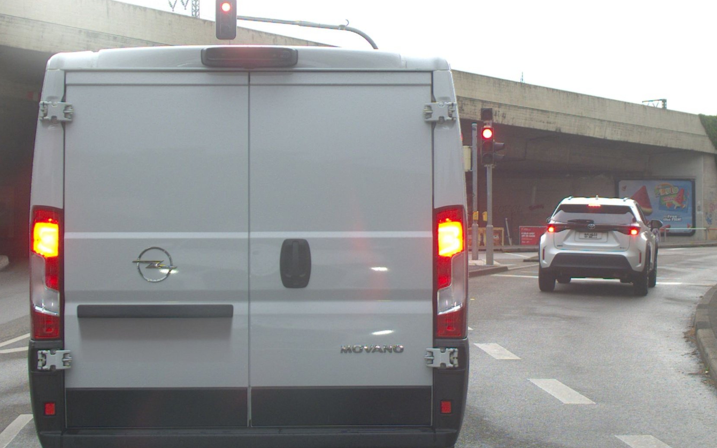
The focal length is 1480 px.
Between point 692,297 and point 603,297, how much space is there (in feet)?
4.58

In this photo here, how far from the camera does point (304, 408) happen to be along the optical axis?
6674 mm

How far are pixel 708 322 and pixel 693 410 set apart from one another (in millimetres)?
7083

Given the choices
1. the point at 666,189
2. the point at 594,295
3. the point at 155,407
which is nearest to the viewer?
the point at 155,407

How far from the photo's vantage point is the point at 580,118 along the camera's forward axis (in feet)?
200

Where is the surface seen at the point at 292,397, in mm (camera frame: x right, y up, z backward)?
(-300, -782, -6690)

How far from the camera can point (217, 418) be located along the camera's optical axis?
21.7ft

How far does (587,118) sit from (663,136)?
701 cm

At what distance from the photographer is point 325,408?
6694mm

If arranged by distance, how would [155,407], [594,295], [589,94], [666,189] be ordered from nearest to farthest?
[155,407]
[594,295]
[589,94]
[666,189]

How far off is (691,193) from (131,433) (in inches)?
2661

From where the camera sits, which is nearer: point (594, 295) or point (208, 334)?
point (208, 334)

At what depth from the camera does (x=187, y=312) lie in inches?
262

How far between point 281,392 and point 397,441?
0.57m

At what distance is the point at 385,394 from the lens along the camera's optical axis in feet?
22.0

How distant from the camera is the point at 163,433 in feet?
21.7

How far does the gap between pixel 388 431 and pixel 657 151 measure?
219 ft

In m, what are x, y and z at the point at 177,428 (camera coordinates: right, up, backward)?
(-0.81, -0.91, -6.63)

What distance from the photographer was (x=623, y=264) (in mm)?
23392

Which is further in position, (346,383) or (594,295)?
(594,295)

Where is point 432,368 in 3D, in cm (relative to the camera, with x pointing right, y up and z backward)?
(33, -65, -670)

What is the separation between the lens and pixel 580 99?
60890mm

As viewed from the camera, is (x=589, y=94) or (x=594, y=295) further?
(x=589, y=94)
